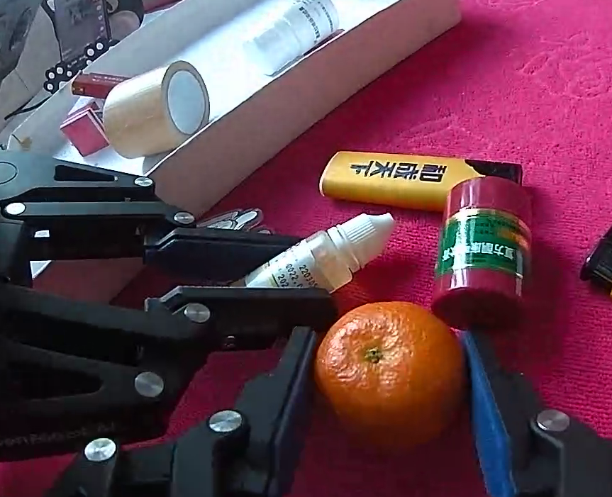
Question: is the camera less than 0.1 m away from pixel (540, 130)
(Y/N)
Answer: N

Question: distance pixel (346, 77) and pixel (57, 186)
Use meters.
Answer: 0.149 m

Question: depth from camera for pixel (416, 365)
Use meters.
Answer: 0.097 m

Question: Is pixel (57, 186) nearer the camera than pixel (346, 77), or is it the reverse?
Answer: pixel (57, 186)

